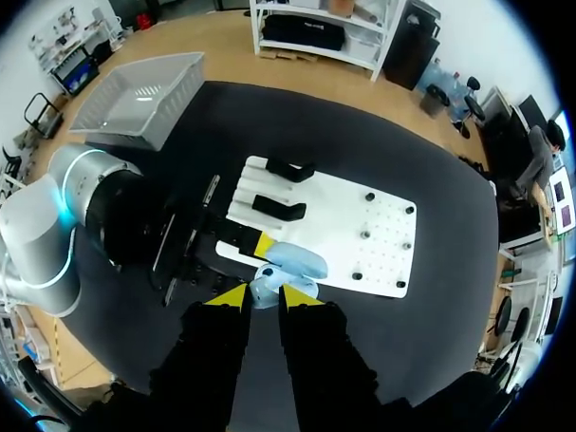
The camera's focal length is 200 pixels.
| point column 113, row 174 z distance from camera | 9.7cm |
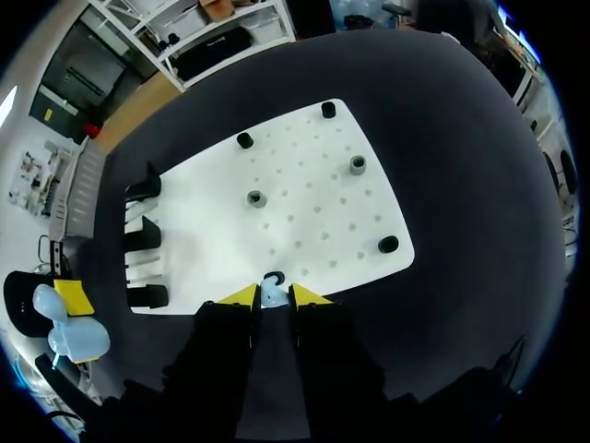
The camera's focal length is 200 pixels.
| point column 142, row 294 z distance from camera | 14.0cm |
